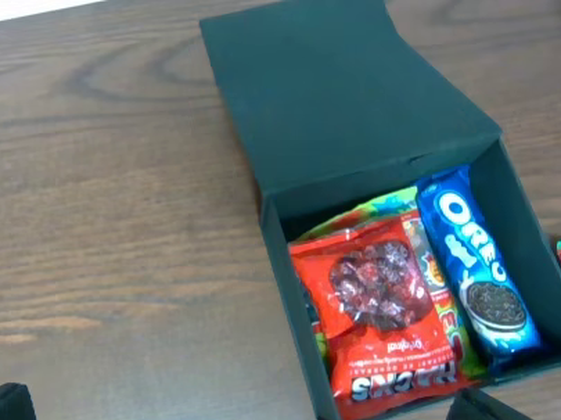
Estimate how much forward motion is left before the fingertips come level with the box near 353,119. 33.0 cm
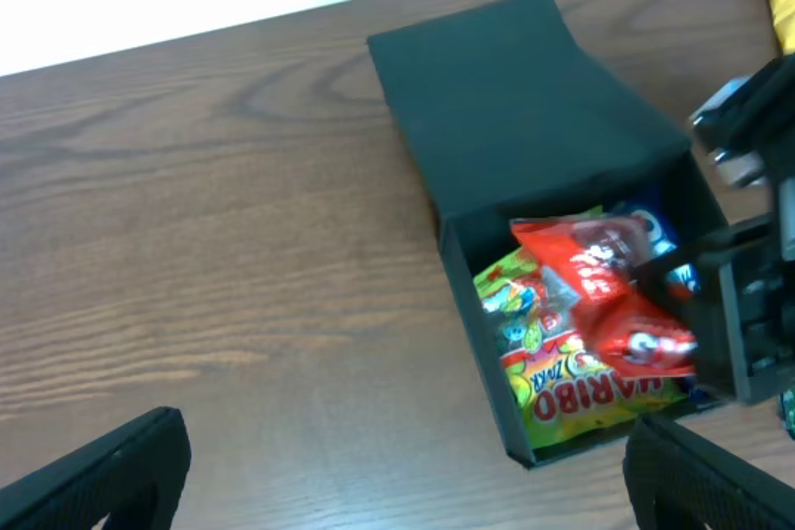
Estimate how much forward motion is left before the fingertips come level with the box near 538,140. 32.6 cm
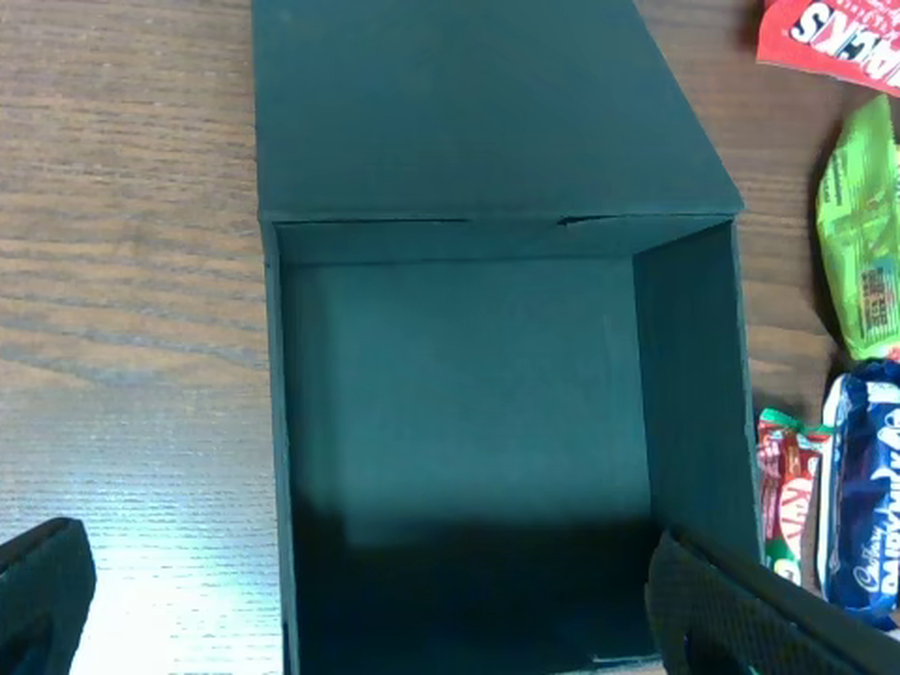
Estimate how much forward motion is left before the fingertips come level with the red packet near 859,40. 29.6 cm
